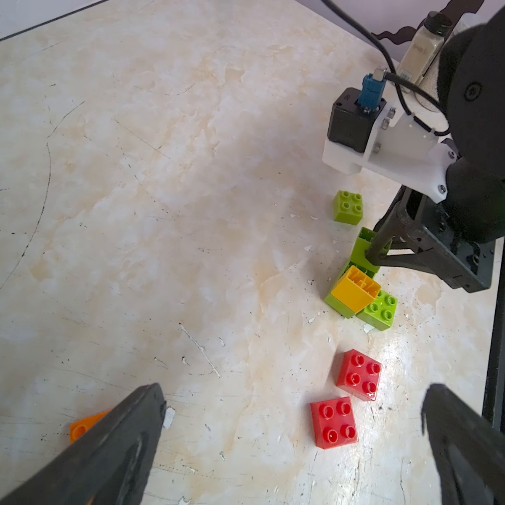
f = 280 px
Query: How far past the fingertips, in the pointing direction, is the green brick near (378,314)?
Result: 6.4 inches.
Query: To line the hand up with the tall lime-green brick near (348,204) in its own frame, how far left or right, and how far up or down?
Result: Right 2.9 inches, then down 1.1 inches.
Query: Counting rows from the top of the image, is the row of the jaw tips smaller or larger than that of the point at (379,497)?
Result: Smaller.
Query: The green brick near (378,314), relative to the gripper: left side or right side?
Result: Right.
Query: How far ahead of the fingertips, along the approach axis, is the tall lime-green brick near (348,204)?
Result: 10.3 inches.
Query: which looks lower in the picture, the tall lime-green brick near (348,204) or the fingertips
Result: The fingertips.
